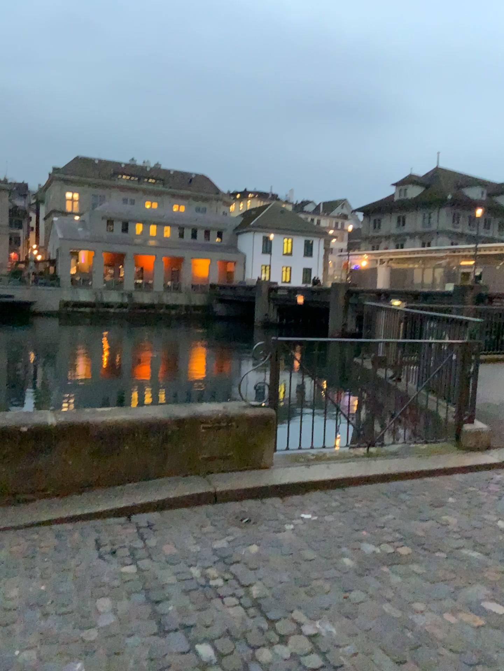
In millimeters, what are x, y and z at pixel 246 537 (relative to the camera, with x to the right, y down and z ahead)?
(-25, 1231, 3266)

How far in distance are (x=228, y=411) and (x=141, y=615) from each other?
2.01 metres

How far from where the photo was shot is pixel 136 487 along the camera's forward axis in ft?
12.9

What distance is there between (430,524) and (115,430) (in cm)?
223

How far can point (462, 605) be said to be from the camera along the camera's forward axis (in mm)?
2555

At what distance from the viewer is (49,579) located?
8.88ft

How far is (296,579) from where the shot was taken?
2764 millimetres

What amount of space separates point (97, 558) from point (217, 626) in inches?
35.8

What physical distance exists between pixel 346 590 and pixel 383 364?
8.51 ft

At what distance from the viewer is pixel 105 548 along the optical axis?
307 centimetres

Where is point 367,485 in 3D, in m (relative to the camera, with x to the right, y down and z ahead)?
(0.90, 1.21, 4.29)

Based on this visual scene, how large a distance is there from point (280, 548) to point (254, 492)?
0.93 meters

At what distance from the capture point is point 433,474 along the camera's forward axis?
15.1ft

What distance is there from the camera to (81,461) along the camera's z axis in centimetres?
391

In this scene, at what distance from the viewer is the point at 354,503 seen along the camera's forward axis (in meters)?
3.87

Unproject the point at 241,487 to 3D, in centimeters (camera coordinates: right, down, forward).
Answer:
(-7, 118, 409)

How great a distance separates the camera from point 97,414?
391 cm
